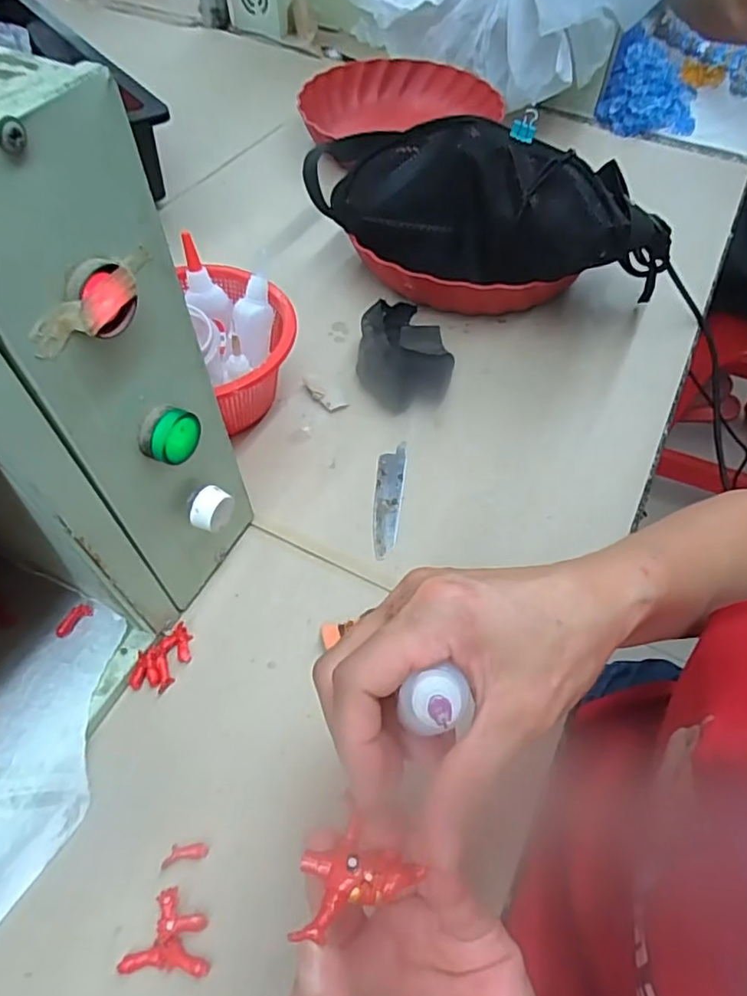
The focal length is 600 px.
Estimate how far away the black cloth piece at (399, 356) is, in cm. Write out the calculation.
Opposite edges: (400, 302), (400, 413)
Actual size ≈ 9.6 cm
Apparent size = 413 − 302 = 111 px
Distance = focal length × actual size ÷ apparent size = 600 × 9.6 ÷ 111 = 51.9 cm
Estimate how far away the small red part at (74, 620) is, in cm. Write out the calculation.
Opposite edges: (55, 635), (91, 605)
Actual size ≈ 2.9 cm
Apparent size = √((91 − 55)² + (635 − 605)²) = 47 px
Distance = focal length × actual size ÷ apparent size = 600 × 2.9 ÷ 47 = 37.0 cm
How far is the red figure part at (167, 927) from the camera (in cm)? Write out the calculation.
Opposite edges: (116, 966), (210, 966)
Actual size ≈ 4.6 cm
Apparent size = 210 − 116 = 94 px
Distance = focal length × actual size ÷ apparent size = 600 × 4.6 ÷ 94 = 29.4 cm
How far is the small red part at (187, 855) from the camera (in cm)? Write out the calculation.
Opposite edges: (162, 861), (208, 848)
Actual size ≈ 2.6 cm
Apparent size = √((208 − 162)² + (861 − 848)²) = 48 px
Distance = focal length × actual size ÷ apparent size = 600 × 2.6 ÷ 48 = 32.5 cm
